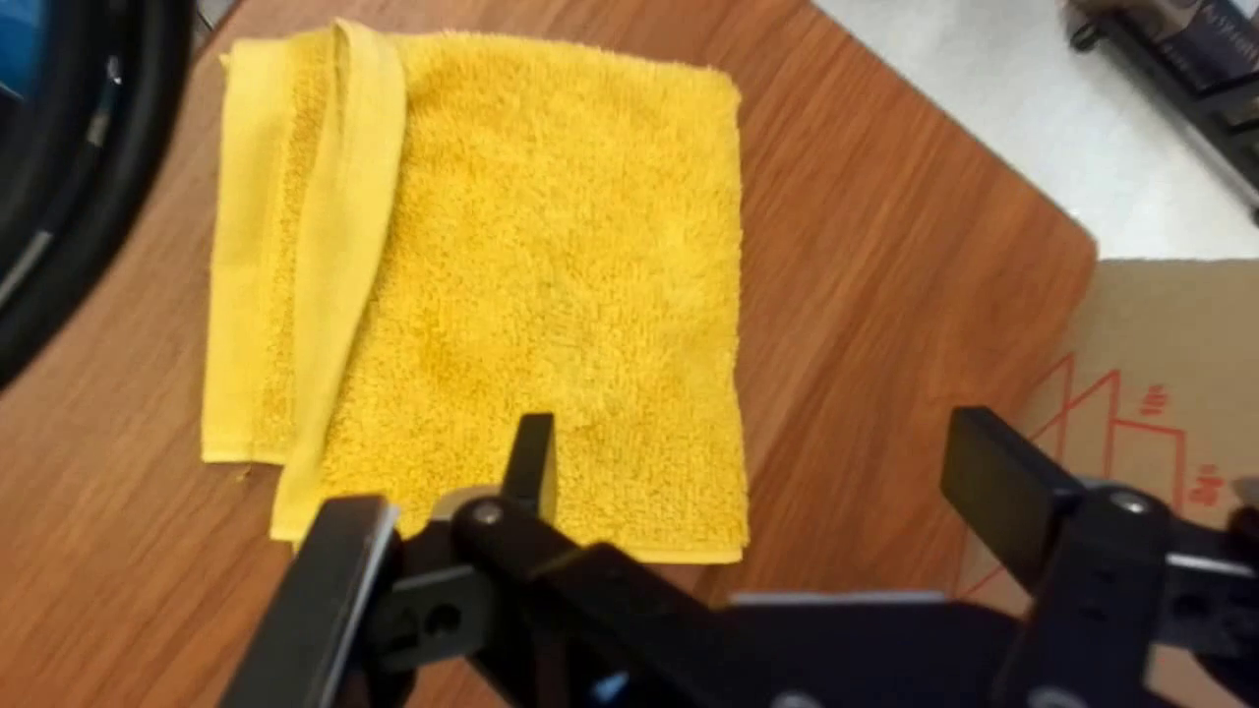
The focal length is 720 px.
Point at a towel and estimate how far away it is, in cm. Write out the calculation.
Position in the image: (560, 265)
Edge pixels: (210, 275), (740, 304)
Apparent size = sqrt((740 - 210)**2 + (304 - 275)**2) = 531 px
Actual size ~ 17.7 cm
Depth = focal length * actual size / apparent size = 720 * 17.7 / 531 = 24.0 cm
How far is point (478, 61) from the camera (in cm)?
24.1
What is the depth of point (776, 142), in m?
0.273
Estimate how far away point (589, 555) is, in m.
0.096
